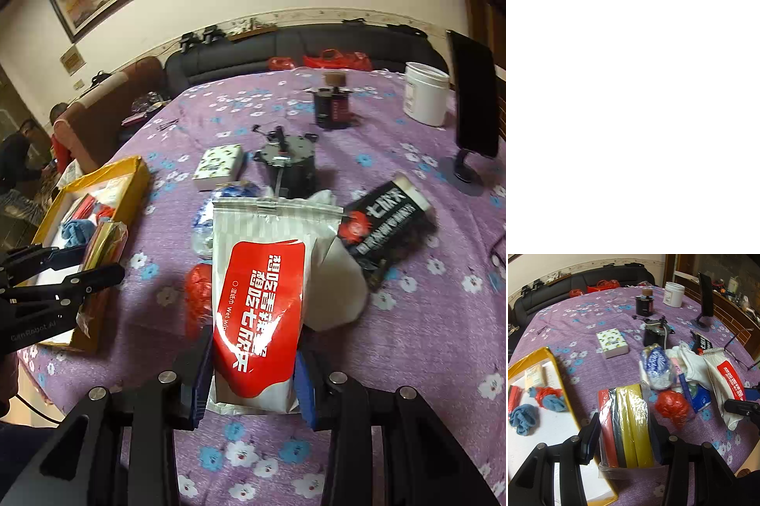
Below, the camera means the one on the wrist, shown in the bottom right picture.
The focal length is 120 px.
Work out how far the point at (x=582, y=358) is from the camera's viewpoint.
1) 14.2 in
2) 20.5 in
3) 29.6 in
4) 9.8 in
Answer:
4) 9.8 in
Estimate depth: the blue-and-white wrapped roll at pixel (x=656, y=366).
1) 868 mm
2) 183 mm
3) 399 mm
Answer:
2) 183 mm
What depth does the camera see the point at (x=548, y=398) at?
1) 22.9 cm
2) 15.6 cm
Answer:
2) 15.6 cm
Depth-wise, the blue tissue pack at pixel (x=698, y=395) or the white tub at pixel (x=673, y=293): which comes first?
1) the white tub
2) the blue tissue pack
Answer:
2) the blue tissue pack
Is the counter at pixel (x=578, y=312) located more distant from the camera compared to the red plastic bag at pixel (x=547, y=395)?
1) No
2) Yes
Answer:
2) Yes
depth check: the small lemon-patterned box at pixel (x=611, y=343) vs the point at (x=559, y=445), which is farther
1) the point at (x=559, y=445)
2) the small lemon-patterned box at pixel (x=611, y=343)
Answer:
2) the small lemon-patterned box at pixel (x=611, y=343)
